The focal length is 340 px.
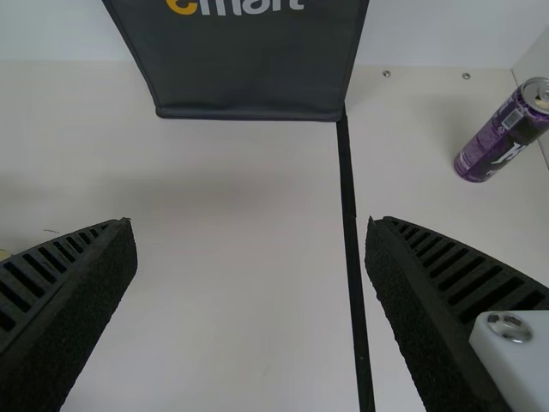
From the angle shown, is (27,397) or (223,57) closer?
(27,397)

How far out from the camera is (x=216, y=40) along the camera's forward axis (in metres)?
0.410

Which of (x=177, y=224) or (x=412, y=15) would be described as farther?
(x=412, y=15)

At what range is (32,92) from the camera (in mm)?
556

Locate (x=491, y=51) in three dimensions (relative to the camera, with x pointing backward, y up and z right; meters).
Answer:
(-0.565, 0.262, 0.366)

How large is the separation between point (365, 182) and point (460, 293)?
0.430 m

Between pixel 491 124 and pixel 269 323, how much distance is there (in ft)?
1.215

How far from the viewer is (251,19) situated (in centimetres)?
38.3

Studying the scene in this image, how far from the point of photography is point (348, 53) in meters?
0.428

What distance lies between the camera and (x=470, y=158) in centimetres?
46.7

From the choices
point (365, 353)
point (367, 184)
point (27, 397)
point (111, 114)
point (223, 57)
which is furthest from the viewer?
point (111, 114)

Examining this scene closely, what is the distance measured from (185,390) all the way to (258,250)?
18.4cm

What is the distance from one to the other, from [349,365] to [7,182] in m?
0.533

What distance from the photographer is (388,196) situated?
0.484 meters

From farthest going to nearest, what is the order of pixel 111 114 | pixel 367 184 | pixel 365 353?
1. pixel 111 114
2. pixel 367 184
3. pixel 365 353

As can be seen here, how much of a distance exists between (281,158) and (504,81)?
42.5 centimetres

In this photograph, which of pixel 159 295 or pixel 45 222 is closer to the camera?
pixel 159 295

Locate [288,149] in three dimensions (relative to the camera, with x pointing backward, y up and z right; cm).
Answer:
(-51.5, 8.5, 2.0)

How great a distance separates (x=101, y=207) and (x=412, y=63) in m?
0.562

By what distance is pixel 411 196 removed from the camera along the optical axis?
0.485 meters

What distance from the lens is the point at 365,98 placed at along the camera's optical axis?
562 millimetres

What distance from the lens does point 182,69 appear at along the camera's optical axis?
451mm

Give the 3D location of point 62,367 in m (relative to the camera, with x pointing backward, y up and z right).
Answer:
(-0.072, -0.035, -0.046)
